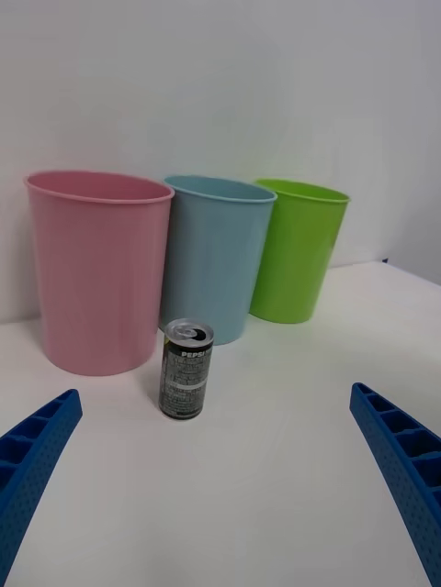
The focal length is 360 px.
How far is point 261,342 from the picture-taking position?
1.897ft

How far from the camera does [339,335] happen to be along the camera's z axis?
63.2 centimetres

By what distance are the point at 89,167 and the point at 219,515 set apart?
1.464ft

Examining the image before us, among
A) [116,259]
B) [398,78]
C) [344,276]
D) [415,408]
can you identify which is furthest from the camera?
[344,276]

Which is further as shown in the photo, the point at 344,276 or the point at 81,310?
the point at 344,276

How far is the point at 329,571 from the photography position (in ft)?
0.907

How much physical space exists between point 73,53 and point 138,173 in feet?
0.531

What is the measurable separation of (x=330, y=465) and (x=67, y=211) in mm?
370

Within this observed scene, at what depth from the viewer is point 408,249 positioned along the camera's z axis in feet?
3.606

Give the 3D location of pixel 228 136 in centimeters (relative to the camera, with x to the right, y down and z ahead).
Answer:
(1.5, -26.0, 58.6)

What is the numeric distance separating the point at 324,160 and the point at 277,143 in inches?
5.46

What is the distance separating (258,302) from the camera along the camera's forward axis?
0.640 m

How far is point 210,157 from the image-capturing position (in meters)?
0.587

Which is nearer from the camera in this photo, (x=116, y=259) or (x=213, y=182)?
(x=116, y=259)

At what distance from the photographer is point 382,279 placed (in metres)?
0.924

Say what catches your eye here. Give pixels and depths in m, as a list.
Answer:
- dark metal can [186,369]: 0.371 m

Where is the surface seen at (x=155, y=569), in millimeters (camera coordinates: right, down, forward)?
(-47, 202, 263)

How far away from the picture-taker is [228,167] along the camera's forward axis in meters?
0.613
